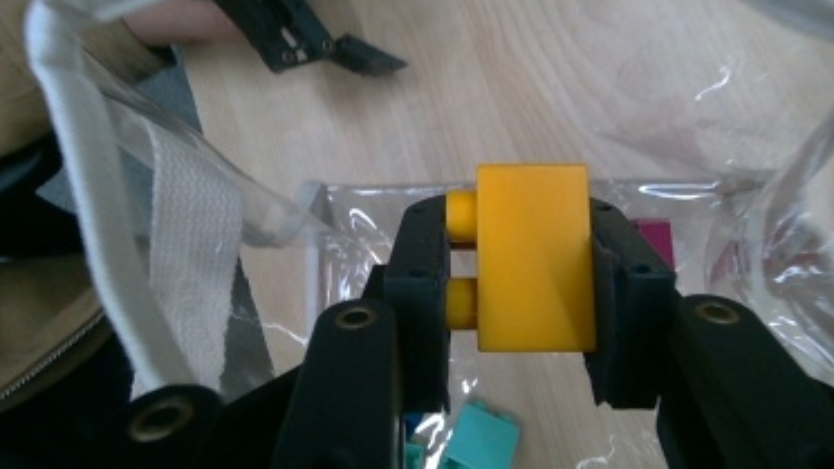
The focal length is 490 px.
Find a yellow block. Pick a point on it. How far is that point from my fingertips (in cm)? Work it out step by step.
Where the fingertips would meet: at (506, 228), depth ≈ 11.2 cm
Yellow block: at (532, 203), depth ≈ 9.2 cm
Ahead = object depth - fingertip depth = 9.2 - 11.2 = -2.0 cm
Right of the fingertips ≈ 0.3 cm
Down from the fingertips ≈ -0.6 cm
Straight-line distance = √(ahead² + right² + down²) = √((-2.0)² + 0.3² + (-0.6)²) = 2.1 cm
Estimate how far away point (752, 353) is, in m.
0.062
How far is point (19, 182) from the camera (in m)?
0.307
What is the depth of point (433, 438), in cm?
26.1
